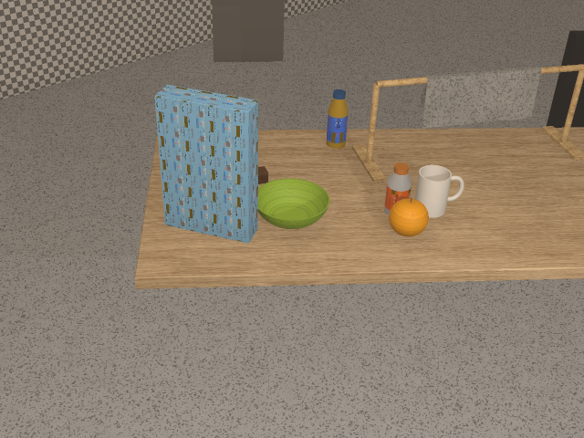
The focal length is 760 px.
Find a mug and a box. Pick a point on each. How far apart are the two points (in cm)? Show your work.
Mug: pixel (436, 189), depth ≈ 161.7 cm
Box: pixel (209, 161), depth ≈ 148.0 cm
Gap across the image ≈ 46.9 cm
Depth gap = 161.7 − 148.0 = 13.7 cm
Distance = √(gap across the image² + depth gap²) = √(46.9² + 13.7²) = 48.9 cm
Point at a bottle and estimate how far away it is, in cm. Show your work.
Location: (397, 186)
Edges: (387, 187), (410, 191)
Size in the image = √((410 − 387)² + (191 − 187)²) = 23 px
Actual size ≈ 4.8 cm
Depth = focal length × actual size ÷ size in the image = 760 × 4.8 ÷ 23 = 158.6 cm
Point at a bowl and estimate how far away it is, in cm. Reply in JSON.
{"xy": [292, 203], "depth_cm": 167.6}
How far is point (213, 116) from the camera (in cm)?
142.0
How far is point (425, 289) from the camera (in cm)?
271.7
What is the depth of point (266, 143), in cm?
190.6
